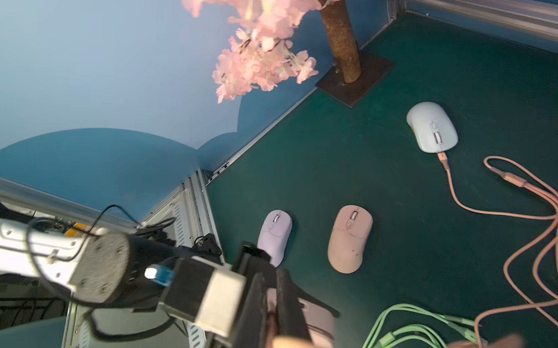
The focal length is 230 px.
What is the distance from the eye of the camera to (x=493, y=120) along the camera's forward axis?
0.417 m

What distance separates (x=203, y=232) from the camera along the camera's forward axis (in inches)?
23.84

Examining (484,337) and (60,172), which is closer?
(484,337)

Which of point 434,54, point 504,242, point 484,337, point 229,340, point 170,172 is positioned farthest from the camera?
point 170,172

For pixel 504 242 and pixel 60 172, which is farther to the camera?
pixel 60 172

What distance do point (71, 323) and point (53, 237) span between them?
676 millimetres

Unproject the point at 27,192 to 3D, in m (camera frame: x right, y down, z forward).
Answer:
(-0.609, 0.043, 0.518)

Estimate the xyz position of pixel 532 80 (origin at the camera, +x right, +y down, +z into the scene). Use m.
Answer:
(0.441, -0.153, 0.416)

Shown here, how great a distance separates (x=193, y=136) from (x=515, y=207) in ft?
2.171

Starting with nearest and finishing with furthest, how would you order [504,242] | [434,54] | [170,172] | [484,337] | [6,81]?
[484,337] < [504,242] < [6,81] < [434,54] < [170,172]

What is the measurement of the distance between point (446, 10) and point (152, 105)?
677 millimetres

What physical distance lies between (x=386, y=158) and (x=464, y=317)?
0.827 ft

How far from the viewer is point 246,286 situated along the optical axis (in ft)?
0.463

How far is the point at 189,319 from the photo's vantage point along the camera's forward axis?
14.3 cm

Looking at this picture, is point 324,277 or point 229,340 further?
point 324,277

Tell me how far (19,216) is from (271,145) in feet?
1.600

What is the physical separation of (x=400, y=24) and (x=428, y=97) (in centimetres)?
25.4

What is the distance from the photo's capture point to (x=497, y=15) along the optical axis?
1.360ft

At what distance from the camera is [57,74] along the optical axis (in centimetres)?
40.7

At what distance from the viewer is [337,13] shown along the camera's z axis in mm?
443

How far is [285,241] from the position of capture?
18.93 inches

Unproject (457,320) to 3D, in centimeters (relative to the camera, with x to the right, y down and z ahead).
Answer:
(23.7, 18.3, 33.5)

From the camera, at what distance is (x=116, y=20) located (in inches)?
15.40
